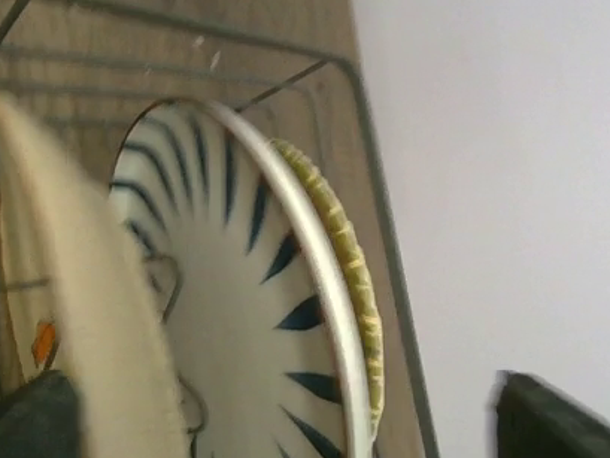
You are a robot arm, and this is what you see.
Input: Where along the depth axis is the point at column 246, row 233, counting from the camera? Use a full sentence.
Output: The point at column 246, row 233 appears at a camera distance of 0.205 meters.
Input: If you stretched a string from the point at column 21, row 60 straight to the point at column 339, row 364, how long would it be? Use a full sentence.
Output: Taking depth into account, the point at column 21, row 60 and the point at column 339, row 364 are 0.250 meters apart.
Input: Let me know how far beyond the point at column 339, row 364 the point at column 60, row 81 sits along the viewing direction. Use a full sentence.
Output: With the point at column 339, row 364 set to zero depth, the point at column 60, row 81 sits at 0.158 meters.
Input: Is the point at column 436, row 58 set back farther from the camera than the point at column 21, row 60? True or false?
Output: True
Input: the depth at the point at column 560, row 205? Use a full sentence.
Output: Looking through the camera, the point at column 560, row 205 is about 0.520 meters away.
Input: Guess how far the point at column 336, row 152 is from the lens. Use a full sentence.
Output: The point at column 336, row 152 appears at a camera distance of 0.558 meters.
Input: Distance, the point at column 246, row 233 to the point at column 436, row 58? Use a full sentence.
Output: distance from the point at column 246, row 233 to the point at column 436, row 58 is roughly 0.442 meters
